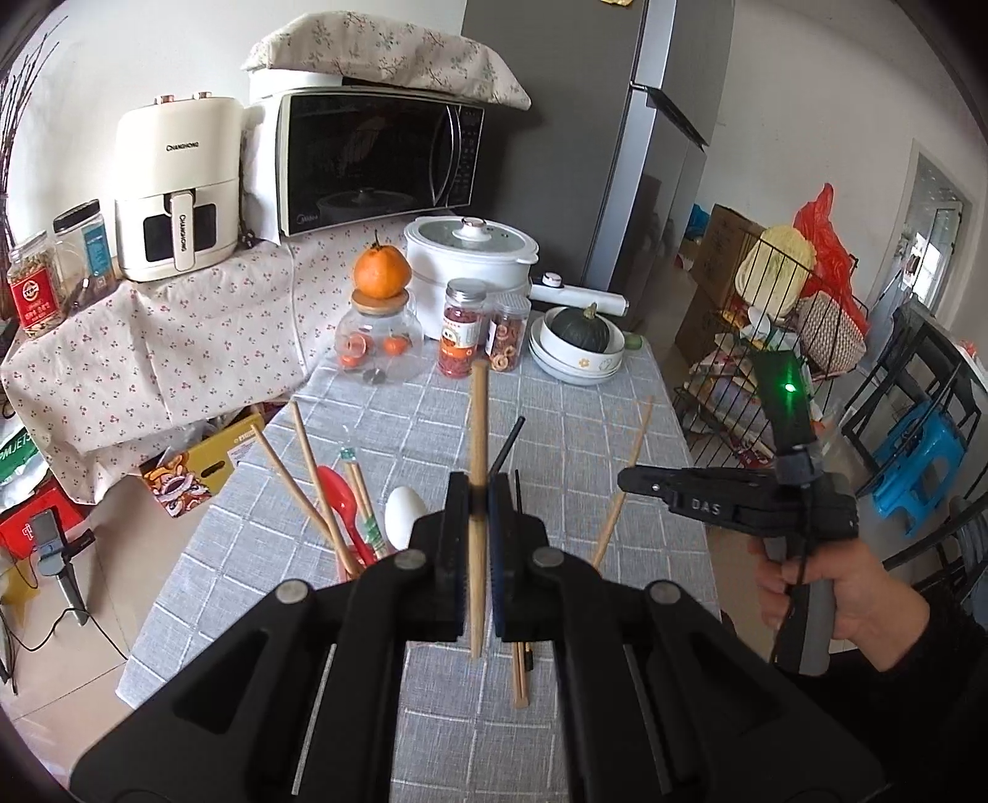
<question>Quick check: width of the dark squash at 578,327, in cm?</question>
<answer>I'd put it at 9.4 centimeters.</answer>
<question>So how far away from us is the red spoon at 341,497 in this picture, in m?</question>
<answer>Somewhere near 0.248 meters.</answer>
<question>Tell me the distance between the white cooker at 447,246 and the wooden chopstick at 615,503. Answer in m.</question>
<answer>approx 0.441 meters</answer>
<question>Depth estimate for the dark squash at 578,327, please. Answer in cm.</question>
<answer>The depth is 58.7 centimeters.</answer>
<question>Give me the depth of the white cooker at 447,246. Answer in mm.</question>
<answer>The depth is 557 millimeters.</answer>
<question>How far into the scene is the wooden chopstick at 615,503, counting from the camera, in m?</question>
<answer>The wooden chopstick at 615,503 sits about 0.448 meters away.</answer>
